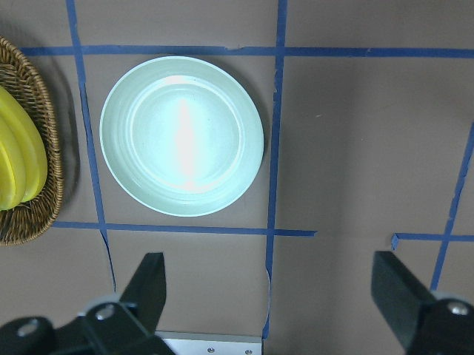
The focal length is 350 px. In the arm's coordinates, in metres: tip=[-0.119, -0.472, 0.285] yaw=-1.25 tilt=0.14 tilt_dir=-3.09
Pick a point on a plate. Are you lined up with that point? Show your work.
Plate: at (181, 132)
Spot straight below the gripper: (265, 131)
Error right in the image ≈ -0.103 m
Error up in the image ≈ 0.001 m
Image right, in the arm's axes = (cos(yaw), sin(yaw)) = (cos(-1.25), sin(-1.25)) = (0.315, -0.949)
Image up, in the arm's axes = (-sin(yaw), cos(yaw)) = (0.949, 0.315)
Move = error right × image right + error up × image up = -0.103 × (0.315, -0.949) + 0.001 × (0.949, 0.315) = (-0.031, 0.098) m
Target = tip + move = (-0.119, -0.472) + (-0.031, 0.098) = (-0.150, -0.374) m
Distance to move = √((-0.031)² + 0.098²) = 0.103 m
Lined up (within 0.02 m)? 0.103 ≥ 0.02, so no
